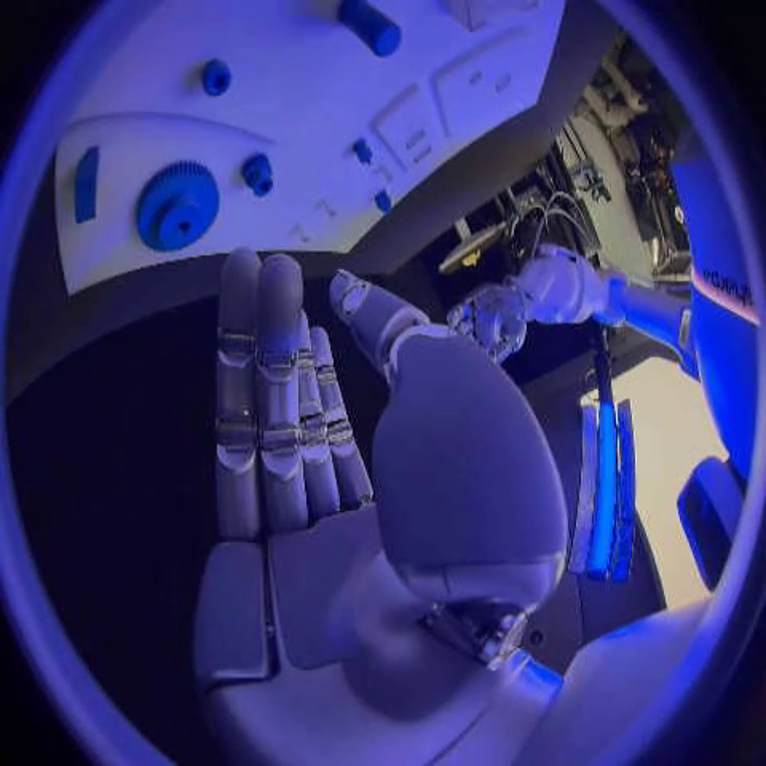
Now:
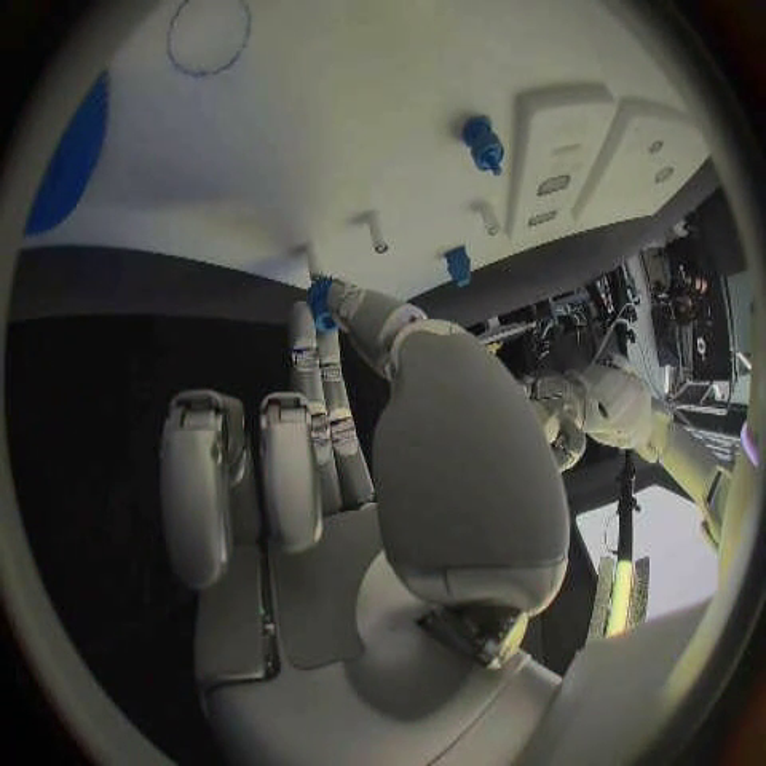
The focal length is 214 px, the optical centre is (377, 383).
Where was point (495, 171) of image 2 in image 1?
[369, 164]
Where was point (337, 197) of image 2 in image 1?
[307, 201]
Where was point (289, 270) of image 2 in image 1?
[289, 242]
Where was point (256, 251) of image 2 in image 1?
[272, 238]
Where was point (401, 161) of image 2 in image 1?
[330, 175]
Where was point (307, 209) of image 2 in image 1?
[295, 211]
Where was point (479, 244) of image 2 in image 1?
[394, 185]
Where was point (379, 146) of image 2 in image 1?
[319, 175]
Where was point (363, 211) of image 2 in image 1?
[320, 201]
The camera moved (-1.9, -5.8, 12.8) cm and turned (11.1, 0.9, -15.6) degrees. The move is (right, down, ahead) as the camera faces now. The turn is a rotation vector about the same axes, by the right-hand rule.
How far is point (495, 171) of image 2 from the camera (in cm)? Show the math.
Match in image 1: (369, 164)
Lens distortion: too large to triangulate
Estimated depth: about 6.5 cm
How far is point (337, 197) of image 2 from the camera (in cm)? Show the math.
Match in image 1: (307, 201)
Lens distortion: too large to triangulate
Estimated depth: about 8.9 cm
